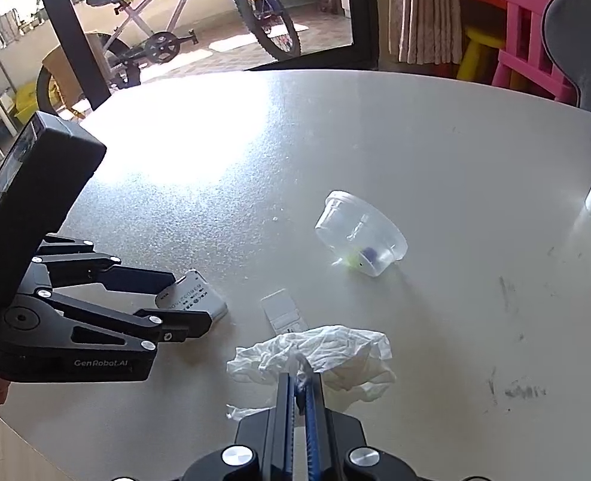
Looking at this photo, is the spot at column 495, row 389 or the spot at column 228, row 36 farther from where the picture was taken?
Farther: the spot at column 228, row 36

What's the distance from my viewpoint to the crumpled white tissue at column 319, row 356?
Close to 13.0 cm.

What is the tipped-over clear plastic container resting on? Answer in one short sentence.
The clear plastic container is resting on the white table.

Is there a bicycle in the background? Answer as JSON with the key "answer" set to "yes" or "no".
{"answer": "yes"}

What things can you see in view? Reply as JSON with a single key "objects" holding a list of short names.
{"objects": ["table", "clear plastic cup", "crumpled white tissue", "small white labelled item", "small clear and white flat item", "black grippers", "bicycle", "curtain", "pink chair", "yellow stool"]}

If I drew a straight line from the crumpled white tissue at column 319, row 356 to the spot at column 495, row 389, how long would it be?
It's about 12.4 cm.

